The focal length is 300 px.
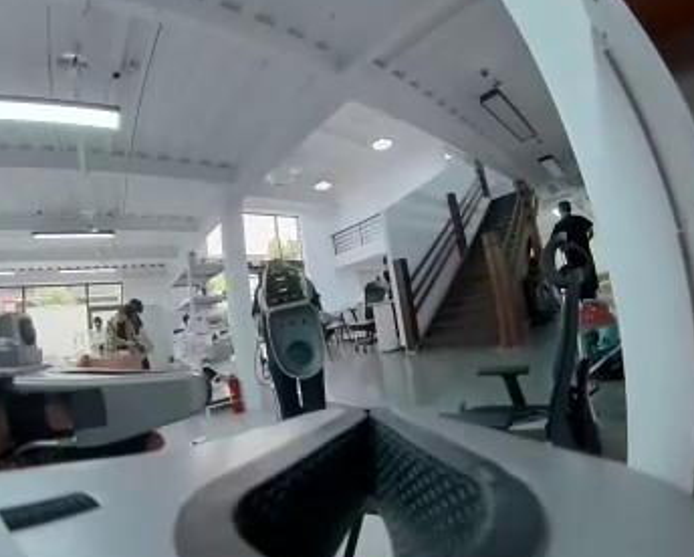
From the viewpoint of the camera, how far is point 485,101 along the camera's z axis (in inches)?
80.25

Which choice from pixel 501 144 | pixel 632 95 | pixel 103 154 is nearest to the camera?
pixel 632 95

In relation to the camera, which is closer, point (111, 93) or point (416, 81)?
point (111, 93)

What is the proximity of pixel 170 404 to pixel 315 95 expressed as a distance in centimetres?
241.5

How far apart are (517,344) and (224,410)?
3.207m

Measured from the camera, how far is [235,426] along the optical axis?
2.696 metres

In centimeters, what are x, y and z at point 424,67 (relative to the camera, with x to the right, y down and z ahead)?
(58.9, -164.4, 202.4)

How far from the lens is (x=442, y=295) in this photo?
13.969 feet

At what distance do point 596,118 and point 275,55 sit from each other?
6.318ft

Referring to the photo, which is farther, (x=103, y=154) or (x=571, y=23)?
(x=103, y=154)

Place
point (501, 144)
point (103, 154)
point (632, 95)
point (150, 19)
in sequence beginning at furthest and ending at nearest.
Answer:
point (501, 144), point (103, 154), point (150, 19), point (632, 95)

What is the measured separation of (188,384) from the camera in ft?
0.494

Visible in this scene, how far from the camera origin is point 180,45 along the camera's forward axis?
1.502 m

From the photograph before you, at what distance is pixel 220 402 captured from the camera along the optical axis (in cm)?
320.5

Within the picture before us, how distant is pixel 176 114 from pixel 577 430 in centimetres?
309.7

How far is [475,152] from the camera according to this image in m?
3.154

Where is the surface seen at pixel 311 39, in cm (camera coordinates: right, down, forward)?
(-25.3, -155.8, 167.1)

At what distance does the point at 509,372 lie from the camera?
118.1 centimetres

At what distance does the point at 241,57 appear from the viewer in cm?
172.3

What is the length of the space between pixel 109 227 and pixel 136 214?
39.6 centimetres

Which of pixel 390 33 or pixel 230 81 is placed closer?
pixel 390 33

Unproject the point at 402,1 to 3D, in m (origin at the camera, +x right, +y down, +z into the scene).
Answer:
(0.309, -1.658, 1.404)

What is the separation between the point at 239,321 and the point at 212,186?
1.567m
